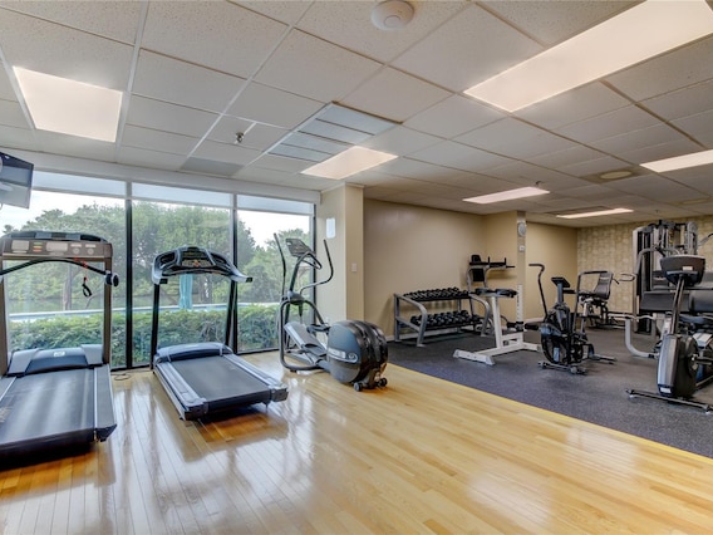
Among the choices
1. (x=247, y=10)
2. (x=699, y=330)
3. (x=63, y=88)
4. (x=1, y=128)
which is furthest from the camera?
(x=699, y=330)

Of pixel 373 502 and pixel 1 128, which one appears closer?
pixel 373 502

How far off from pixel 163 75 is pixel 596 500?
3842 millimetres

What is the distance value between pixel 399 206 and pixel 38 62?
5877 millimetres

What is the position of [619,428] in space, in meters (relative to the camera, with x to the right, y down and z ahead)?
(2.11, 1.30, 3.10)

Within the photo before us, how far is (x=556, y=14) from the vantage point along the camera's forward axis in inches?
83.0

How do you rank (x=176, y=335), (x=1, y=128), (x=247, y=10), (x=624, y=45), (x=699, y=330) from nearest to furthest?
1. (x=247, y=10)
2. (x=624, y=45)
3. (x=1, y=128)
4. (x=699, y=330)
5. (x=176, y=335)

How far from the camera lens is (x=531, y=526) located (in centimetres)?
191

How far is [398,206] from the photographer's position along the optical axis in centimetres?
750

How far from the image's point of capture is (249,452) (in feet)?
8.66

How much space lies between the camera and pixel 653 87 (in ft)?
9.52

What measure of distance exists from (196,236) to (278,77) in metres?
3.44

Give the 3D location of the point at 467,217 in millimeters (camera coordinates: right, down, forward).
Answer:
(2560, -1150, 8816)

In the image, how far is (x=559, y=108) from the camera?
129 inches

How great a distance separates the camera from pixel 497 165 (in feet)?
16.4

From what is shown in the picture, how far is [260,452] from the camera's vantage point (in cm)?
264

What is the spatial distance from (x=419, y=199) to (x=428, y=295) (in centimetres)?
186

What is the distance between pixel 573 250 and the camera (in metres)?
11.3

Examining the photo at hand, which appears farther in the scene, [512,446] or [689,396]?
[689,396]

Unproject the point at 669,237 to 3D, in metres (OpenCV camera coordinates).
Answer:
(4.76, -0.45, 5.89)

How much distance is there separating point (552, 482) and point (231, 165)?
4683 mm

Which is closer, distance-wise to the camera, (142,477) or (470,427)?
(142,477)

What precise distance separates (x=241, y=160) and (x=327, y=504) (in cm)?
397
